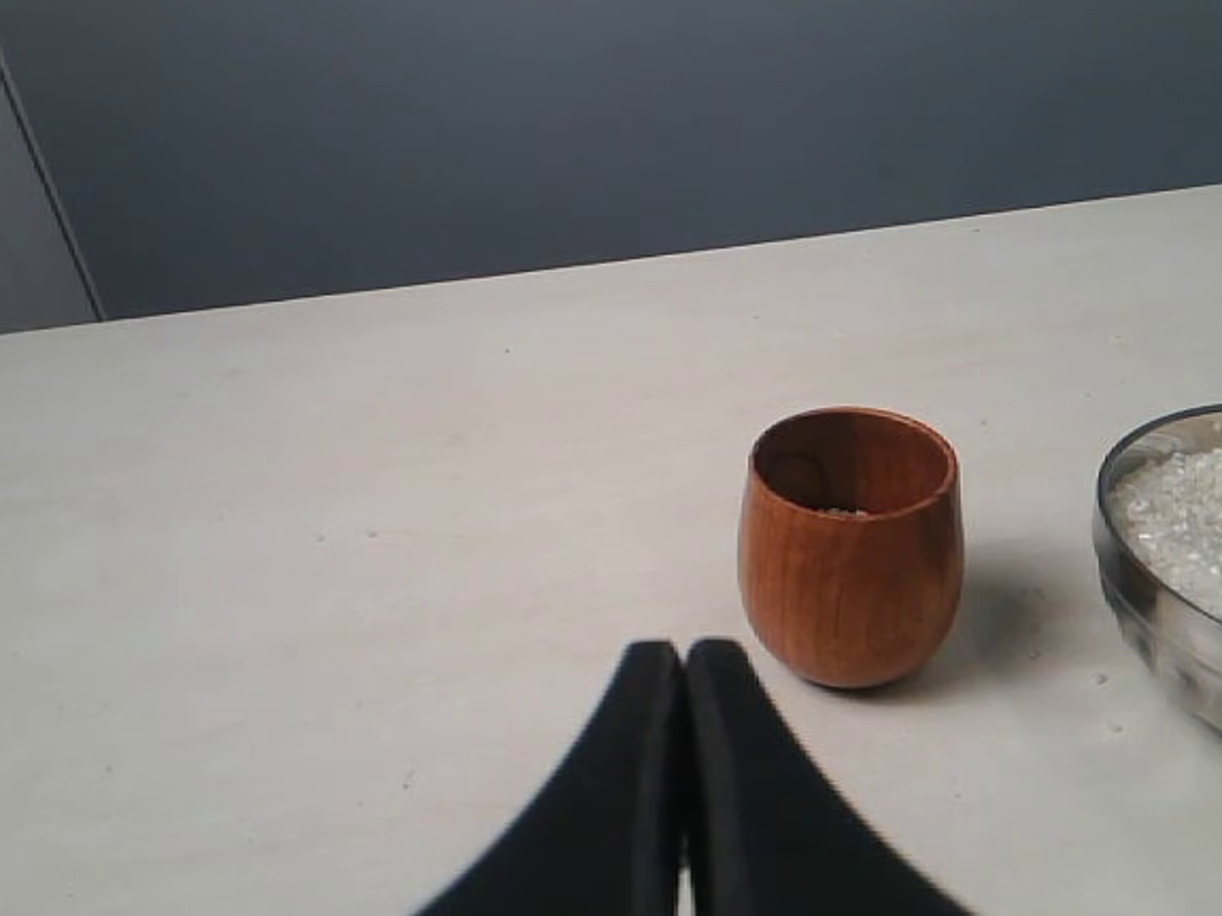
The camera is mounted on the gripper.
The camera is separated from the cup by 0.325 m.
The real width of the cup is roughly 0.070 m.
